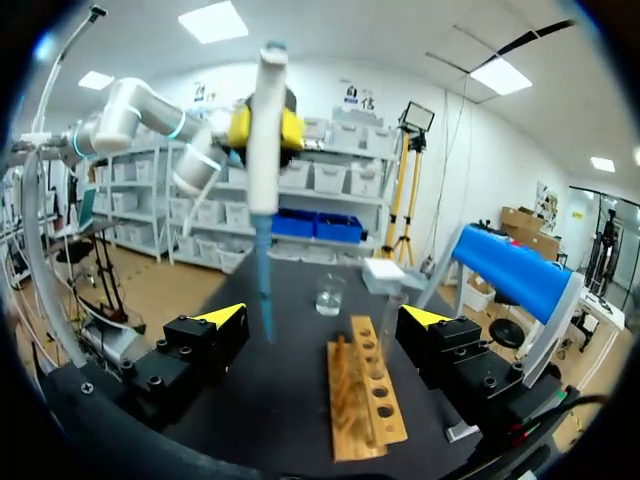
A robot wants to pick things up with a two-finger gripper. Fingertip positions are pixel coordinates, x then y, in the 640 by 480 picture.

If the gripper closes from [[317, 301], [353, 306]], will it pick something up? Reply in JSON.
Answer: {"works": false, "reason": "slips"}

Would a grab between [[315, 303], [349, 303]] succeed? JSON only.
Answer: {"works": false, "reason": "slips"}

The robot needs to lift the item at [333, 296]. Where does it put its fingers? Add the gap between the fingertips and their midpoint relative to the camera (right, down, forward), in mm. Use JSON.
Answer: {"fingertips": [[313, 289], [347, 294]], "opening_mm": 83, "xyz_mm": [14, 140, 494]}

